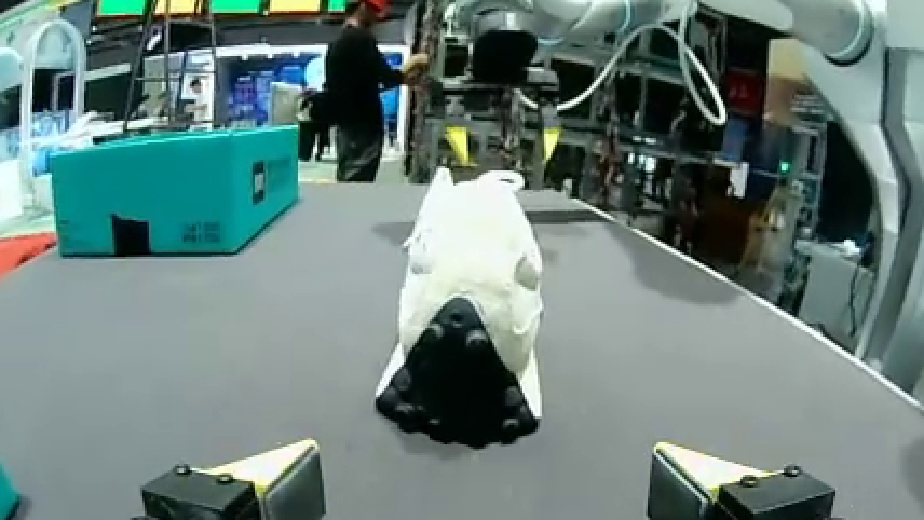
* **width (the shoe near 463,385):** 0.073 meters
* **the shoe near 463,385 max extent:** 0.133 meters
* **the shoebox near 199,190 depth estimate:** 0.429 meters
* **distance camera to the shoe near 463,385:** 0.220 meters
